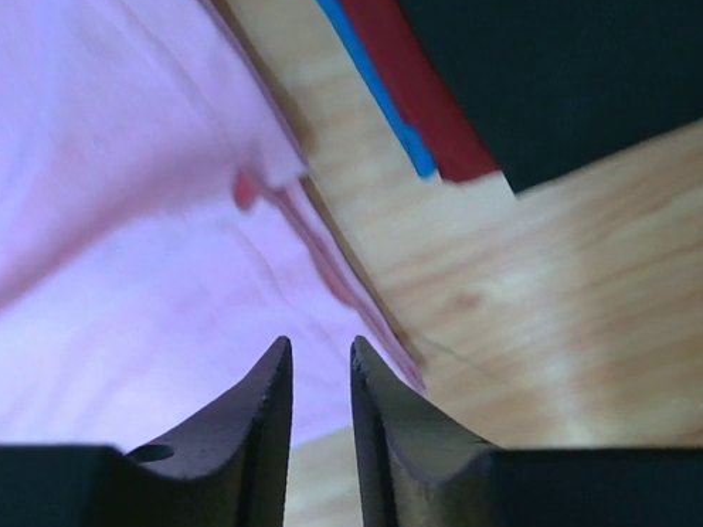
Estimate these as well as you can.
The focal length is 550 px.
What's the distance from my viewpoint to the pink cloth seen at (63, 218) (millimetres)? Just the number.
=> 183
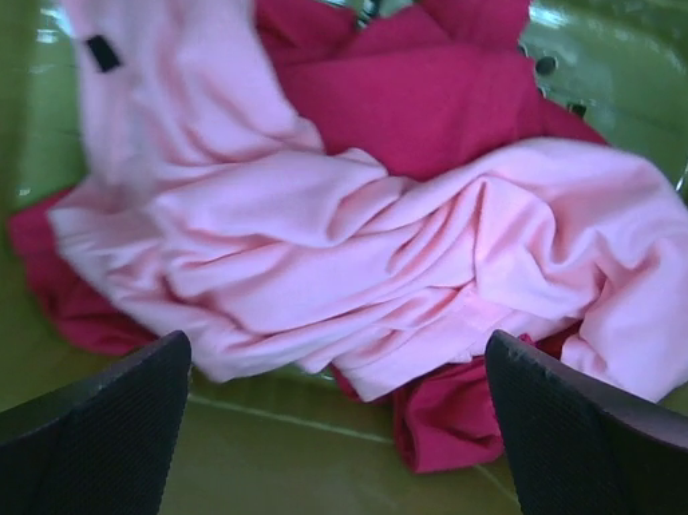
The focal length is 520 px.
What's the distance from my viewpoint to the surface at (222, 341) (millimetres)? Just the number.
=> 227
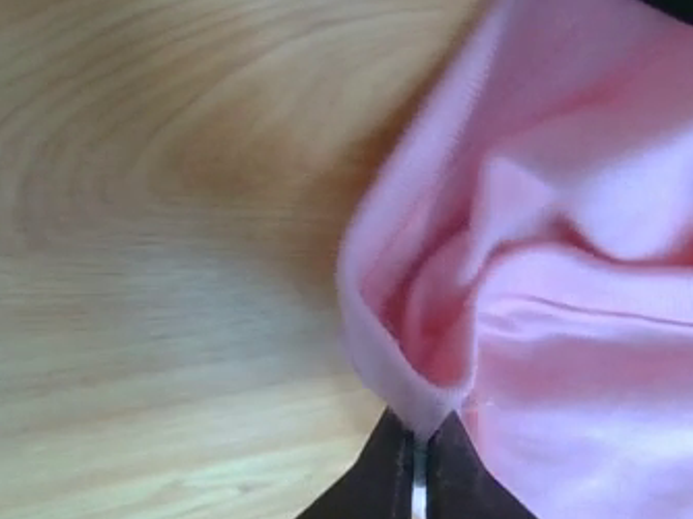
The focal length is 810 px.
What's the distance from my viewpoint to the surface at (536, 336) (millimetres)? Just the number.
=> 147
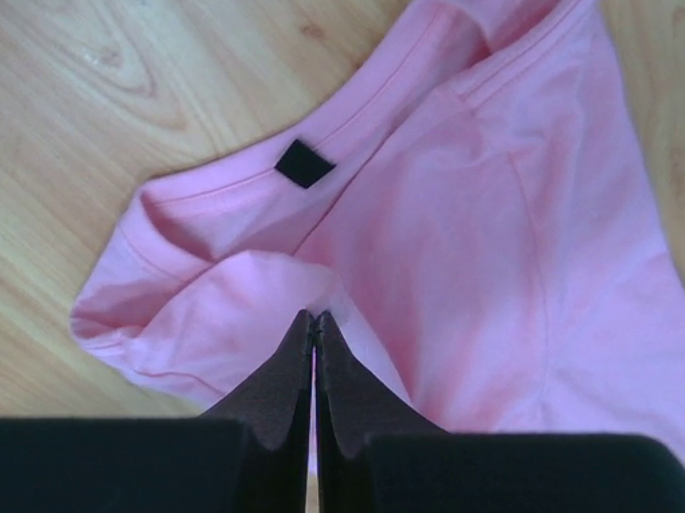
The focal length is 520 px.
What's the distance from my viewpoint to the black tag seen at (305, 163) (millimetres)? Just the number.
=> 218
